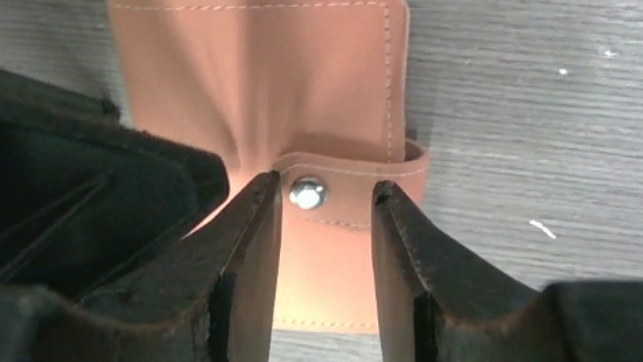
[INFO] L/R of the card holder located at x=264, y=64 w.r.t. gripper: Left
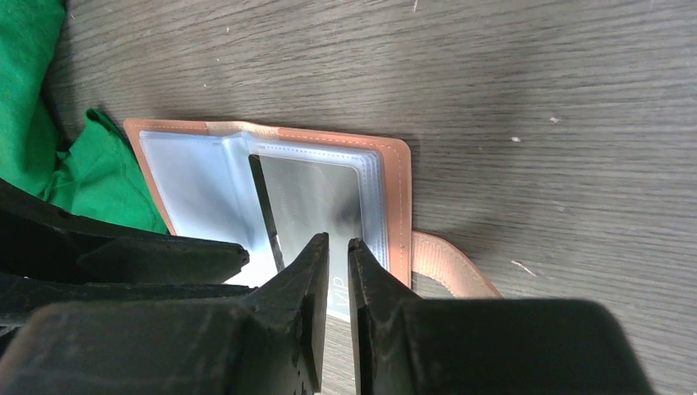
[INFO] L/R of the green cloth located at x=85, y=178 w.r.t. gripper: Left
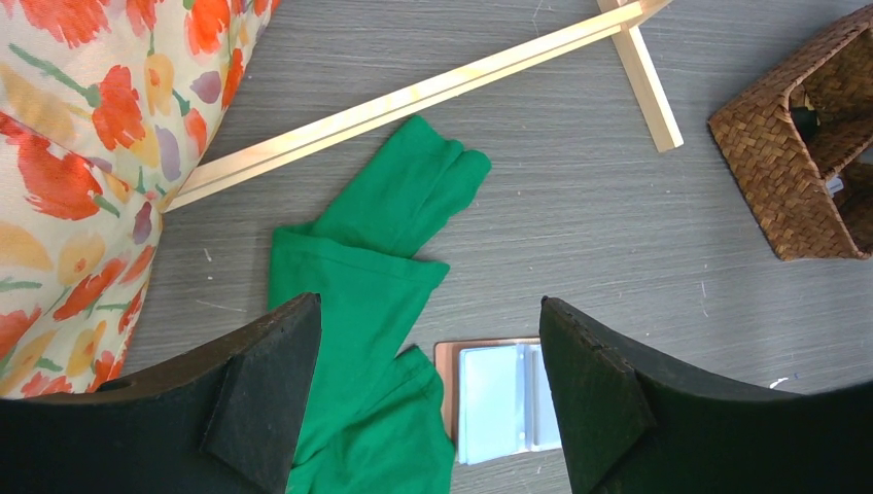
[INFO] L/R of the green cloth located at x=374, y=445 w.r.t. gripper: Left
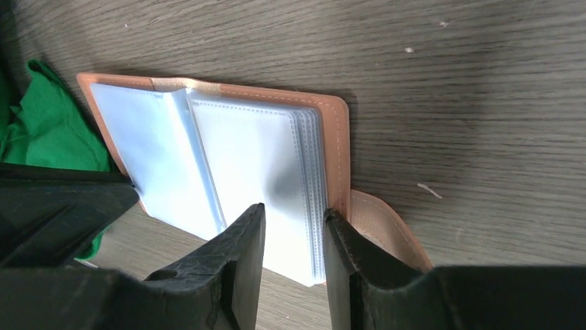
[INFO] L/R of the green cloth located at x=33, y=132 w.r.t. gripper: Left
